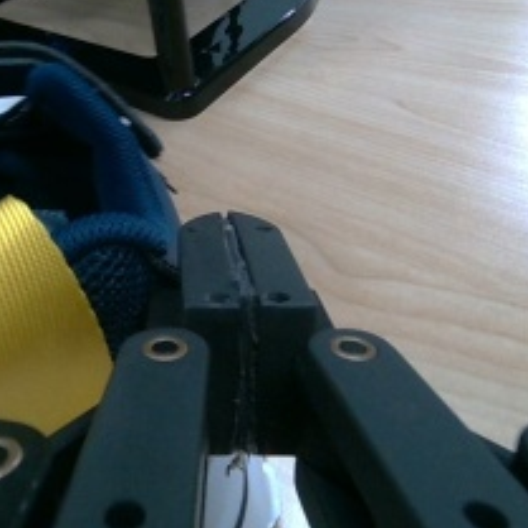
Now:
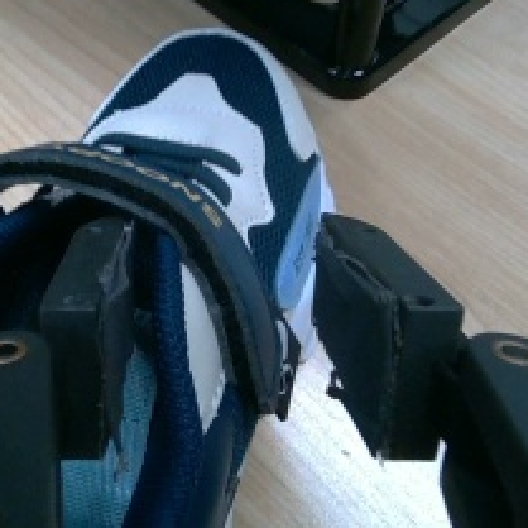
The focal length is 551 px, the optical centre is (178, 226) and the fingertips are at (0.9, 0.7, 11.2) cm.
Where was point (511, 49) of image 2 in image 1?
[305, 67]
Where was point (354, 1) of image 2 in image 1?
[168, 52]
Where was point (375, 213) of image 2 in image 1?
[216, 189]
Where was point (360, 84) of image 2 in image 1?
[190, 104]
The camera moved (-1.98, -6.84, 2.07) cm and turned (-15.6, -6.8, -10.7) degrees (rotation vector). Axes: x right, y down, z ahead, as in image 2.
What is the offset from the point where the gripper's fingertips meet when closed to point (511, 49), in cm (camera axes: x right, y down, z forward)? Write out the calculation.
In image 1: (305, 67)
Lens distortion: small
Without the rotation = (305, 67) rotated by (15.6, 6.8, 10.7) degrees = (445, -85)
Shift in y = -85 - 49 = -134 px
Pixels from centre = -85 - 226 = -311 px
Depth = (focal length · move down - pixels from centre · move ahead) / shift = (551 · (-6.84) - (-311) · 2.07) / (-134) = (-3768.84 - (-643.77)) / (-134) = -3125.07 / (-134) = 23.3 cm
Right of the camera ≈ 14.2 cm
Down from the camera ≈ -7.6 cm
From the fingertips = (right, down, depth) - fingertips = (14.2, -7.6, 23.3) - (0.9, 0.7, 11.2) = (13.3, -8.3, 12.1) cm
Between the fingers? no
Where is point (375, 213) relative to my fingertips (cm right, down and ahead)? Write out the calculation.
In image 1: (216, 189)
Lens distortion: small
Without the rotation = (216, 189) rotated by (15.6, 6.8, 10.7) degrees = (308, 45)
Shift in y = 45 - 213 = -168 px
Pixels from centre = 45 - 226 = -181 px
Depth = (focal length · move down - pixels from centre · move ahead) / shift = (551 · (-6.84) - (-181) · 2.07) / (-168) = (-3768.84 - (-374.67)) / (-168) = -3394.17 / (-168) = 20.2 cm
Right of the camera = (x - centre x) · depth / focal length = (375 - 178) · 20.2 / 551 = 7.2 cm
Down from the camera = (y - centre y) · depth / focal length = (213 - 226) · 20.2 / 551 = -0.5 cm
From the fingertips = (right, down, depth) - fingertips = (7.2, -0.5, 20.2) - (0.9, 0.7, 11.2) = (6.3, -1.2, 9.0) cm
Between the fingers? no
